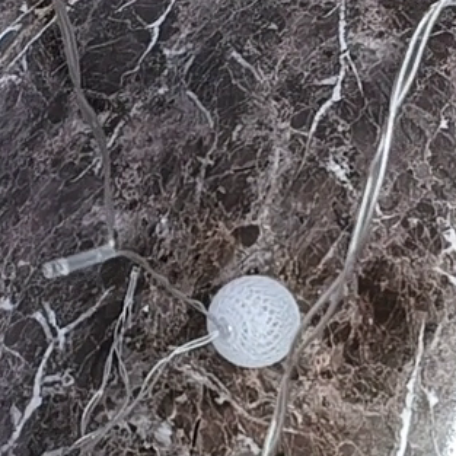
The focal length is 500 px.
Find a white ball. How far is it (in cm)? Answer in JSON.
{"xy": [254, 315], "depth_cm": 29.4}
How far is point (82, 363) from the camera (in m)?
0.28
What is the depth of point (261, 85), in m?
0.38
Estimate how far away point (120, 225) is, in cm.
32.7
